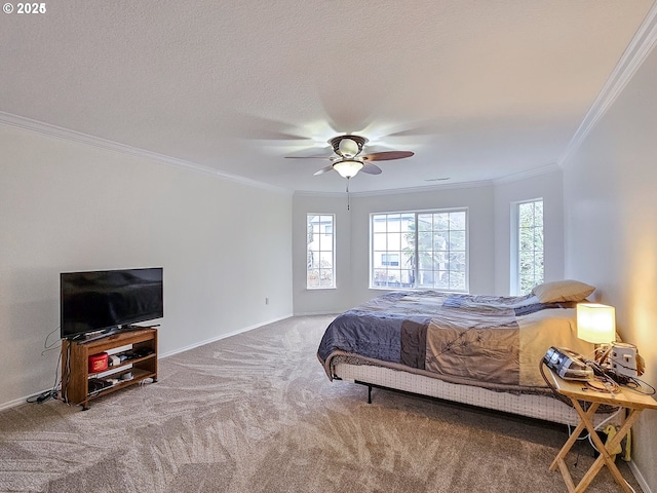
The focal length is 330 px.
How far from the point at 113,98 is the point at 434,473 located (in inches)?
135

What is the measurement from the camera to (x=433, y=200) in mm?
6168

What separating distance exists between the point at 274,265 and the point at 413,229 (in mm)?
2746

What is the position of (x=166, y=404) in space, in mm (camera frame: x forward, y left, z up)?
(2982, 1451, -1414)

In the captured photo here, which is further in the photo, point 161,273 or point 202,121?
point 161,273

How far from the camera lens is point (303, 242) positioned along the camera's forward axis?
21.9ft

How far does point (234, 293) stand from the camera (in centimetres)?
525

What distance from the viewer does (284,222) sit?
644 centimetres

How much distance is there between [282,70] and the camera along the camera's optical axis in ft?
6.89

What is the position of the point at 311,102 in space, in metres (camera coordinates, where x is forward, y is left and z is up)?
(2.54, 0.13, 1.10)

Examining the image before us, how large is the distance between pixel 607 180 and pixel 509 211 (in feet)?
9.35

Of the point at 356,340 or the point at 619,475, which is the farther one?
the point at 356,340

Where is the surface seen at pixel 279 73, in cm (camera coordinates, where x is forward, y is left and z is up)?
(214, 31, 111)

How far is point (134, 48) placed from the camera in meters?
1.87

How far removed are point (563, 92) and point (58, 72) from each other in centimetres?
348

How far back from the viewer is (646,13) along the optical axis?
1614mm

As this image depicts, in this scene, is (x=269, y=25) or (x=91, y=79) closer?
(x=269, y=25)

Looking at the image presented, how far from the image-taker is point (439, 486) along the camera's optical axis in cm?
196

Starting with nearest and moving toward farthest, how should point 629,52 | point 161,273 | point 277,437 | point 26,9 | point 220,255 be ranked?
point 26,9, point 629,52, point 277,437, point 161,273, point 220,255

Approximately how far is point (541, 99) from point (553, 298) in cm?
163

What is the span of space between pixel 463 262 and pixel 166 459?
5.32 metres

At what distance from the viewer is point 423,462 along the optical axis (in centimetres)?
218

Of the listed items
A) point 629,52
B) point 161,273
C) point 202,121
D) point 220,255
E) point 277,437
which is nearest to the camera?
point 629,52
